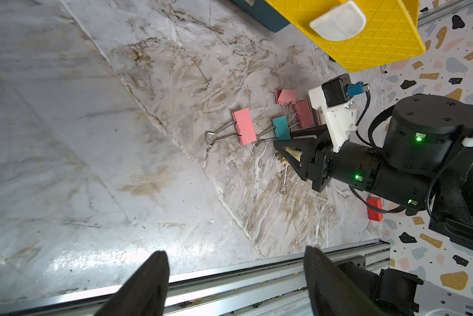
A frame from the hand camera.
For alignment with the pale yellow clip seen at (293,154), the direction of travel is right.
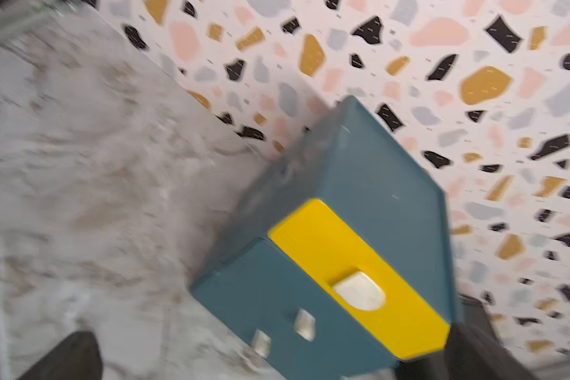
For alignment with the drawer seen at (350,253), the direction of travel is right.
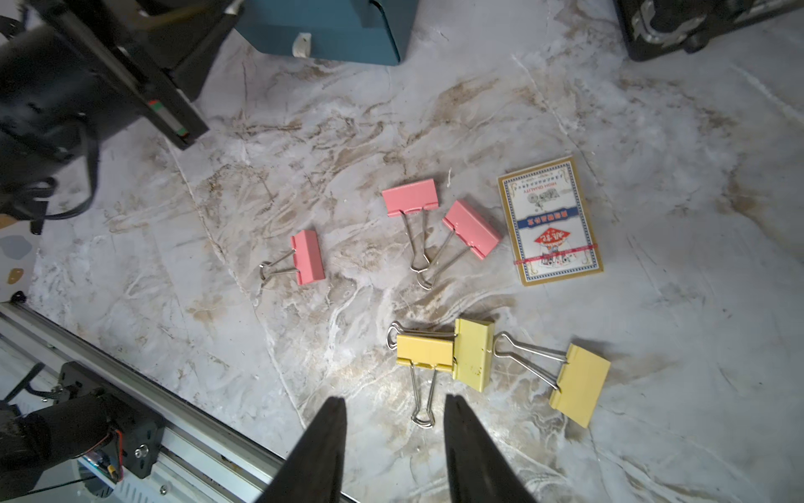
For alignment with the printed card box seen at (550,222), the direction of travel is right.
